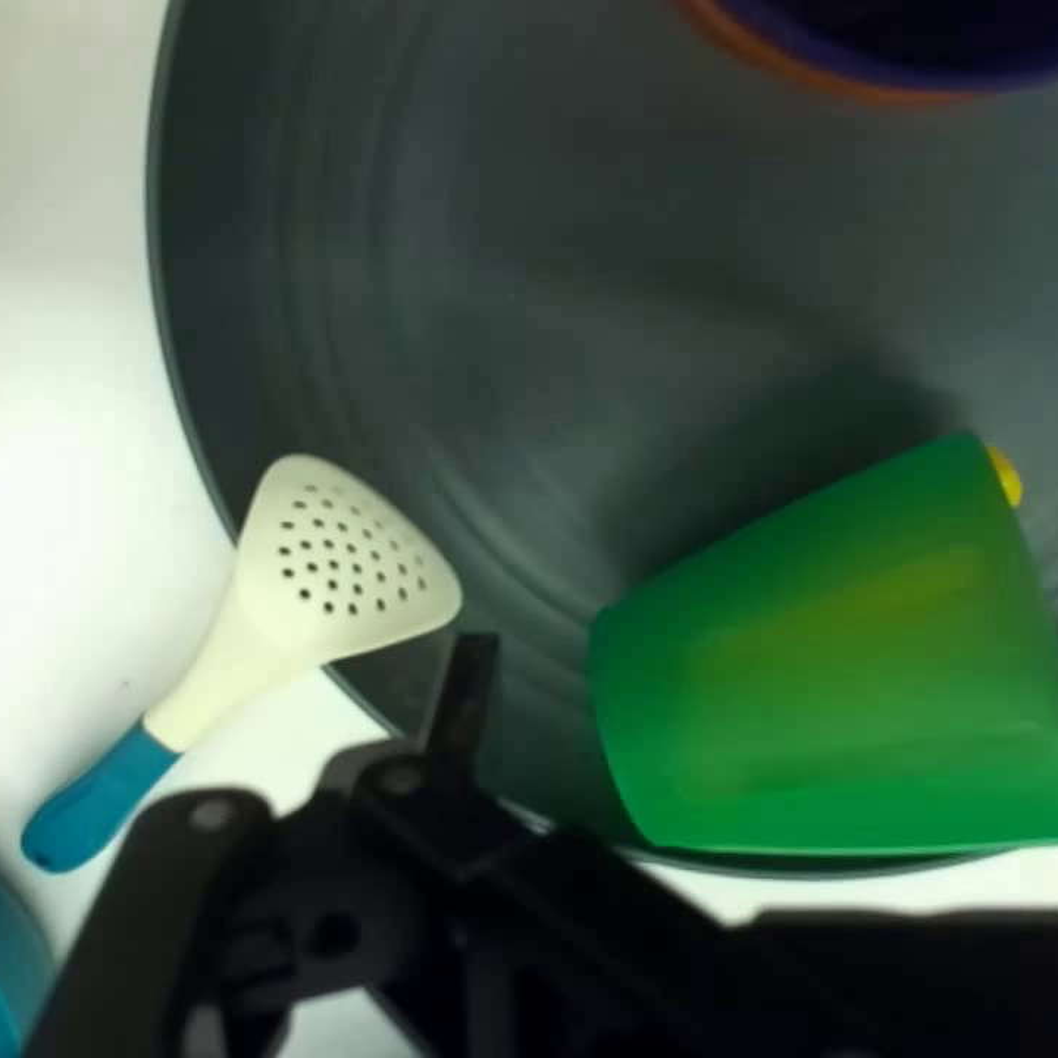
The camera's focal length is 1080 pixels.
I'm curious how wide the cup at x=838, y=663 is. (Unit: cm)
8

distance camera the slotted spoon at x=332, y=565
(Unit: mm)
190

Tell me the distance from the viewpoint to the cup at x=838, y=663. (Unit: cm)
19

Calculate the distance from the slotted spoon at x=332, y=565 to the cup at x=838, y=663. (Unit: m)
0.09

